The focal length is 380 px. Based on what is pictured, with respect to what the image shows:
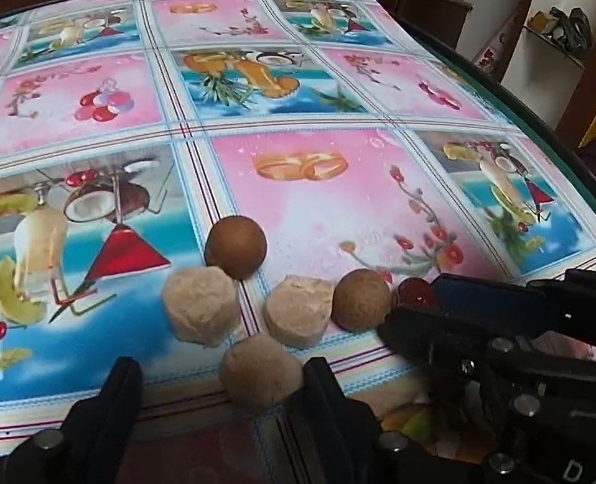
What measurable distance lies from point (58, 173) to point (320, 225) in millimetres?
135

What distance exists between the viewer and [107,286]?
5.25 inches

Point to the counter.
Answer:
(348, 186)

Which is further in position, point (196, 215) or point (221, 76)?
point (221, 76)

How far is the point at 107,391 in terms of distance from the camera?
86 millimetres

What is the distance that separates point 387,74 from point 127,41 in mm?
241

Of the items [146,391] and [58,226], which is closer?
[146,391]

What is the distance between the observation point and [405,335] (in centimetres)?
13.0

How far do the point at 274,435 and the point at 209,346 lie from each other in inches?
1.50

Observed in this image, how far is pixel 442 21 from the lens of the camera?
129.3cm

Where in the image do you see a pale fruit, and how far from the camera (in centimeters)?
[260,369], 11.3 centimeters

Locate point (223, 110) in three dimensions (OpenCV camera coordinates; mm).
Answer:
(-44, -83, 227)

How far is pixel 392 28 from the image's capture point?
1.453 feet

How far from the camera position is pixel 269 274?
153 mm

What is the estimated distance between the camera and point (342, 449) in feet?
0.251

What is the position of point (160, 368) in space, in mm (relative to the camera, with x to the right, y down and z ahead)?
(-45, 43, 118)

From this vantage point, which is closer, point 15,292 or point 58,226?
point 15,292

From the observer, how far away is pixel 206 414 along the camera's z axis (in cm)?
11.1

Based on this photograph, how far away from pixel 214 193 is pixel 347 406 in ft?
0.393
